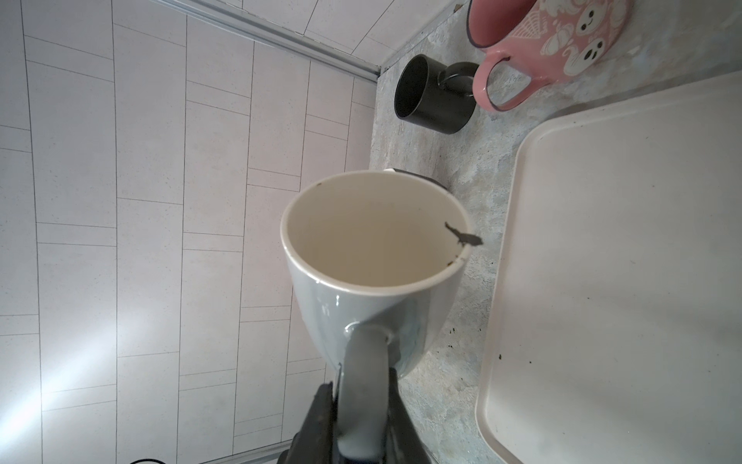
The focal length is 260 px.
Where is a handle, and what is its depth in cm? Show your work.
Location: (460, 70)
Opposite edges: (454, 91), (460, 62)
Size in the image = sqrt((460 - 454)^2 + (91 - 62)^2) = 30 px
Real size ≈ 4.2 cm
Distance = focal length * real size / size in the image = 260 * 4.2 / 30 = 36.4 cm
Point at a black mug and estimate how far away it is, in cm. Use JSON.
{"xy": [434, 100], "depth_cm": 37.3}
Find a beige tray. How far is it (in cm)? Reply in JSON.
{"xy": [614, 381], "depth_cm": 24.2}
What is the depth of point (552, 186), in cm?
29.8
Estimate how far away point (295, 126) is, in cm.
67.9
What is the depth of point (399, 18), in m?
0.53
